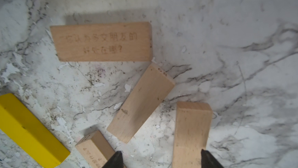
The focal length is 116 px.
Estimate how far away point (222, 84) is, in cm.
10.0
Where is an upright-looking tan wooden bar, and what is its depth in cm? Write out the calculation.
Location: (190, 142)
Edge pixels: (173, 143), (206, 145)
Size in the image = sqrt((206 - 173)^2 + (145 - 143)^2) = 33 px
Physical size: about 2.9 cm
Depth = focal length * physical size / size in the image = 116 * 2.9 / 33 = 10.2 cm
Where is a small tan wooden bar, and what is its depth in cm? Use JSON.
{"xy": [101, 157], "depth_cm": 12.6}
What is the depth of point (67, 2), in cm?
9.2
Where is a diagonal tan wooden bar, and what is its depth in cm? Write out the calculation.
Location: (141, 104)
Edge pixels: (129, 95), (151, 113)
Size in the image = sqrt((151 - 129)^2 + (113 - 95)^2) = 28 px
Physical size: about 2.4 cm
Depth = focal length * physical size / size in the image = 116 * 2.4 / 28 = 9.9 cm
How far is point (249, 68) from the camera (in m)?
0.094
